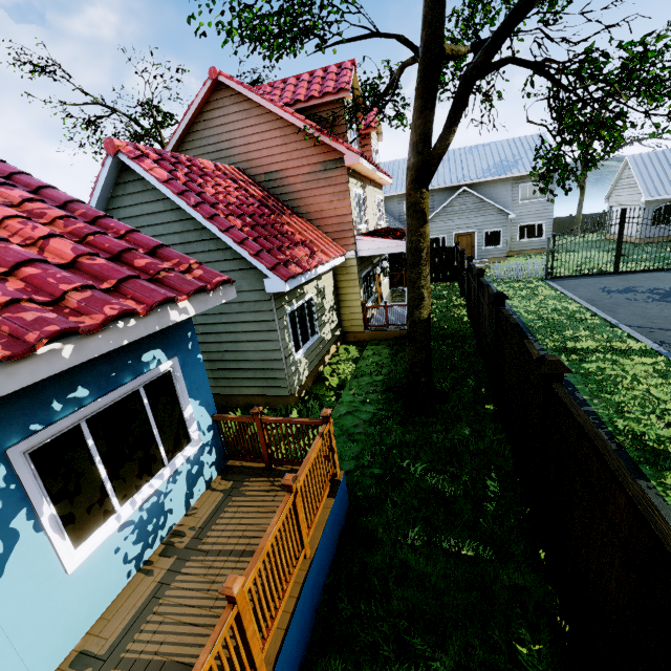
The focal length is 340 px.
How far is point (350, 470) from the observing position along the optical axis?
6.14 meters

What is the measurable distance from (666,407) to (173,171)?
12.0m

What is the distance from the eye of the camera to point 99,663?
3.07m

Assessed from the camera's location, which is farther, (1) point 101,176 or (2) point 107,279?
(1) point 101,176

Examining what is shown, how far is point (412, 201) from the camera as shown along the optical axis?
660cm

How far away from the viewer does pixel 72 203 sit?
4.73 meters

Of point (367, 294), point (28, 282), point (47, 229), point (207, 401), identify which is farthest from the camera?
point (367, 294)

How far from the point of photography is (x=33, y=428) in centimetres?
296

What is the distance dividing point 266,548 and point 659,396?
8950mm

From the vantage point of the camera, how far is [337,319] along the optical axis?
492 inches

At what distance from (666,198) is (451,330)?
2524cm

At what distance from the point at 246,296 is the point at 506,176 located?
86.7 feet

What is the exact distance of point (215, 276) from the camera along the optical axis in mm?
4492

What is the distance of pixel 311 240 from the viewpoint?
10.3 metres

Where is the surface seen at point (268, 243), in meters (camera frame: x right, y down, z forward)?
(-1.58, -2.17, 7.94)

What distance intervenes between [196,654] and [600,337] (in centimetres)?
1287

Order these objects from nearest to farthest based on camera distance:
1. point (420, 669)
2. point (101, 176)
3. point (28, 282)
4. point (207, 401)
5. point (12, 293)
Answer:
point (12, 293)
point (28, 282)
point (420, 669)
point (207, 401)
point (101, 176)

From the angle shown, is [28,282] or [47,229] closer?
[28,282]

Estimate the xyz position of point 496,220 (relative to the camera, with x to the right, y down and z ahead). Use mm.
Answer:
(12075, -8614, 25172)

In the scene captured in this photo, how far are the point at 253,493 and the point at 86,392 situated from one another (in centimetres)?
261

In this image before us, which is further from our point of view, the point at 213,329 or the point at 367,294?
the point at 367,294

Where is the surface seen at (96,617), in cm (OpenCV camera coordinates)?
(-245, 289, 344)

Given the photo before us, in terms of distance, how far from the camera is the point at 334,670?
3422 mm
